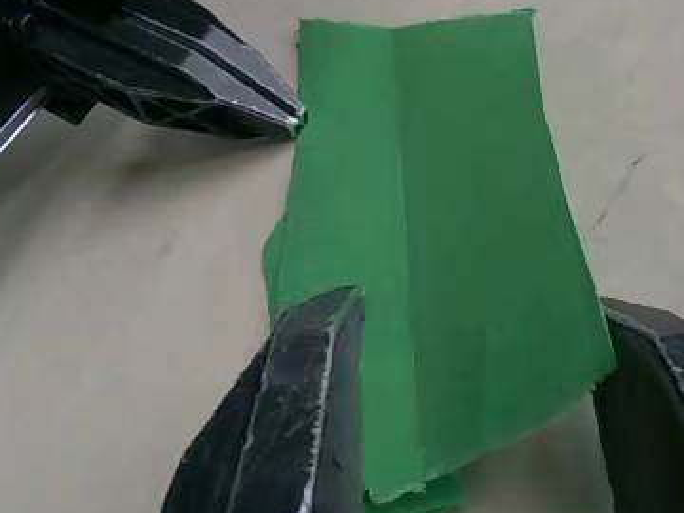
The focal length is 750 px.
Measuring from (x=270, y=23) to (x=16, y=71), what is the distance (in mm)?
69

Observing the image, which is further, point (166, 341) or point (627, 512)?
point (166, 341)

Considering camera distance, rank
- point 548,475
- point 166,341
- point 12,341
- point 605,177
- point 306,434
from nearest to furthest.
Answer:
point 306,434 → point 548,475 → point 605,177 → point 166,341 → point 12,341

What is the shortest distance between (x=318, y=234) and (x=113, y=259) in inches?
3.02

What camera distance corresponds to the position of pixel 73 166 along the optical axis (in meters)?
0.243

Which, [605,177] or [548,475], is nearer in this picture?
[548,475]

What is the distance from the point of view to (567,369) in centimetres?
9.7

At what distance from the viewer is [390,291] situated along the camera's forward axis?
13.4 centimetres

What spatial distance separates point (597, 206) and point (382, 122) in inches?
2.07

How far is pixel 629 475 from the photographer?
0.267 feet

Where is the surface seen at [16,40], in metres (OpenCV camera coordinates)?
(-0.080, -0.053, 0.190)

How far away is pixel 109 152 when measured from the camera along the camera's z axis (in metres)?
0.234

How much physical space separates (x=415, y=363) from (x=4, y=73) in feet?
0.462

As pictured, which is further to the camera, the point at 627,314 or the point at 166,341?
the point at 166,341

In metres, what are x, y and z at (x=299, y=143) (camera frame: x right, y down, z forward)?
(-0.010, -0.027, 0.180)

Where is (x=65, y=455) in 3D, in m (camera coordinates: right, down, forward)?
(-0.060, 0.043, 0.172)

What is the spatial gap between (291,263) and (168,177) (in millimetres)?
72

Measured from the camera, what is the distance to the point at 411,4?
0.610 ft

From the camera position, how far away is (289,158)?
0.181m

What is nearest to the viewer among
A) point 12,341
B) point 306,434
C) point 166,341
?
point 306,434

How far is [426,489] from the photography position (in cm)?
10.7

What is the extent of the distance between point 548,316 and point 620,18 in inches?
2.94

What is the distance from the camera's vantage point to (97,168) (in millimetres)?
234
